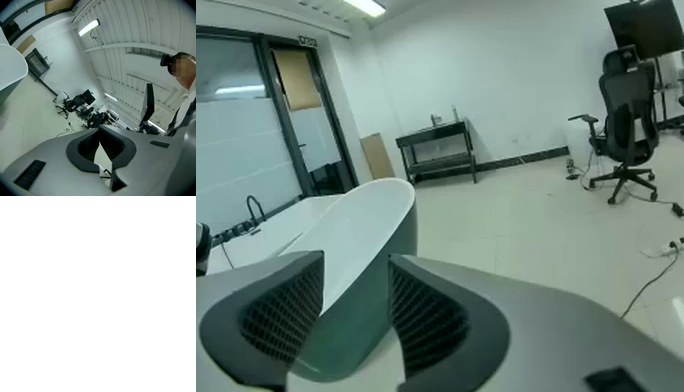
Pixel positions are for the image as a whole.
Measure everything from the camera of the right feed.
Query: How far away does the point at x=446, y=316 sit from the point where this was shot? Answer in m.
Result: Approximately 0.081 meters.
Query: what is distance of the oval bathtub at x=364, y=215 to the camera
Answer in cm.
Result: Approximately 142.3 centimeters.
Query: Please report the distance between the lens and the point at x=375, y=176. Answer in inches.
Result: Approximately 109.6 inches.
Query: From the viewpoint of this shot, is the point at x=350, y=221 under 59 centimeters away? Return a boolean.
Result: False
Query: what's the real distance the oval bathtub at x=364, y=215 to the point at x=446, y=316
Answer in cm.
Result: Approximately 144.3 centimeters.
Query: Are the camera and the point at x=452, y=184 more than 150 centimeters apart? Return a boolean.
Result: True
